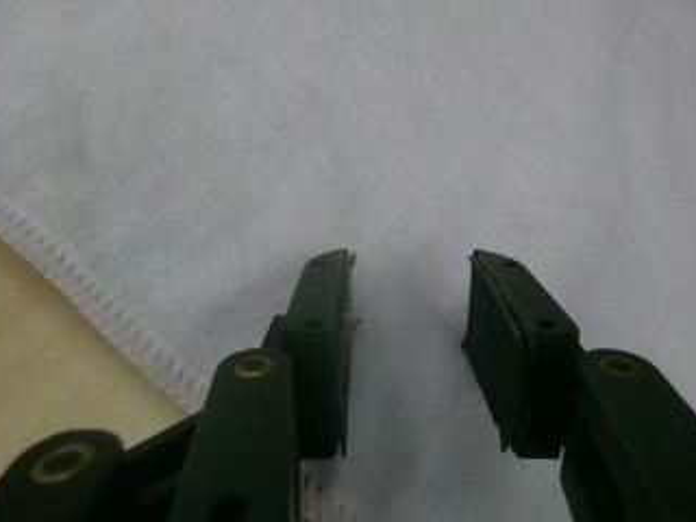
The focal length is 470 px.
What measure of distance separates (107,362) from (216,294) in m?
0.04

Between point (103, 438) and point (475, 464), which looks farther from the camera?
point (475, 464)

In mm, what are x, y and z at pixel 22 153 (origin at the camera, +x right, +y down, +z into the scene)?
(-95, -31, 140)

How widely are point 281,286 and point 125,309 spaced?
1.72 inches

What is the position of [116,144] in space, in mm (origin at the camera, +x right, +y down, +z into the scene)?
(-70, -35, 145)

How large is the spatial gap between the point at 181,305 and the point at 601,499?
110mm

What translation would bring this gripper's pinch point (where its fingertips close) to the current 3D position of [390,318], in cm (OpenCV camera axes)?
(-0.1, 1.0, 2.8)

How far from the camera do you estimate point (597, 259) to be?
177mm

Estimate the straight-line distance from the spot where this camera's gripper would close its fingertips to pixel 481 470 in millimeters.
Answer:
51

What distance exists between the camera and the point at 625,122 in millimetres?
215

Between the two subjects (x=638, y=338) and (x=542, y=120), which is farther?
(x=542, y=120)

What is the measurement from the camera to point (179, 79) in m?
0.16

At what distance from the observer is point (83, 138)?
145 mm

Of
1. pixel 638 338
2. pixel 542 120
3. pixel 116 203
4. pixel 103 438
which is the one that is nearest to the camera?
pixel 103 438

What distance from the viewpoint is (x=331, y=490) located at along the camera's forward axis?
109 mm

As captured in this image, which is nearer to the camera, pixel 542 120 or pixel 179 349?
pixel 179 349

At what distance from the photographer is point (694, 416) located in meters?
0.06

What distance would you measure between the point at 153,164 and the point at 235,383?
10.0 cm

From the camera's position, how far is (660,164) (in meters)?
0.21

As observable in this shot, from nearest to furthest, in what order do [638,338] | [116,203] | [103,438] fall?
[103,438] < [116,203] < [638,338]

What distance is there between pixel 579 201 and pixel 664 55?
0.13m

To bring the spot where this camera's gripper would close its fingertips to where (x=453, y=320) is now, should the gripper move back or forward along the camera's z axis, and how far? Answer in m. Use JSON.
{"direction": "forward", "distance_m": 0.033}

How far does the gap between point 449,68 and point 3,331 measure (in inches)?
7.06

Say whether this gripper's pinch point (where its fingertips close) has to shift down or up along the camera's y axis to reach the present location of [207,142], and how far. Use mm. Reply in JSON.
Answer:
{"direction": "up", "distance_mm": 43}

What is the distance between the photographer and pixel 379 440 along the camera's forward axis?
11.7cm

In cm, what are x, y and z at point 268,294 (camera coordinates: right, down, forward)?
(-2.1, 0.9, 12.8)

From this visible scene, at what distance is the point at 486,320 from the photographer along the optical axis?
0.10 metres
